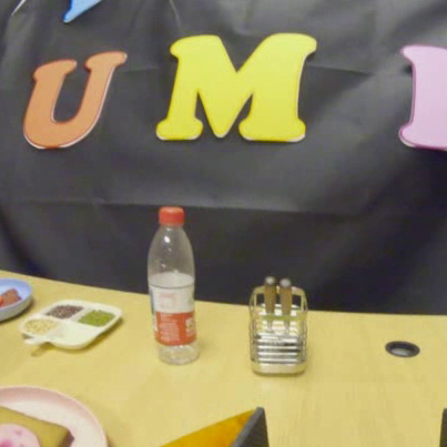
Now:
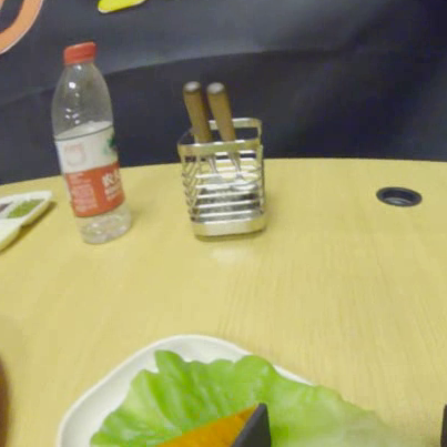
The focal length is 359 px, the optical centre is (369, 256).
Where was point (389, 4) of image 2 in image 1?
[401, 168]
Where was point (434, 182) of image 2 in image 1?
[430, 335]
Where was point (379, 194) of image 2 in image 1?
[387, 347]
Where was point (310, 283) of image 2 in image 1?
[339, 414]
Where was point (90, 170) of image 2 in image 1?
[177, 313]
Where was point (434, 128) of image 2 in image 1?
[435, 280]
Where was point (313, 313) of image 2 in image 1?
[342, 433]
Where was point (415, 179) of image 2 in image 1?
[415, 332]
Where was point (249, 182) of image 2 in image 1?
[294, 336]
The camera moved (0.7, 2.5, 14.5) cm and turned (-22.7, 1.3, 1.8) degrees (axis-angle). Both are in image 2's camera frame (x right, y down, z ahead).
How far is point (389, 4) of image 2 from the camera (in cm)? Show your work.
In image 1: (401, 168)
Lens distortion: too large to triangulate
Depth ≈ 50.9 cm
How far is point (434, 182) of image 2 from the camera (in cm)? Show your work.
In image 1: (430, 335)
Lens distortion: too large to triangulate
Depth ≈ 52.1 cm
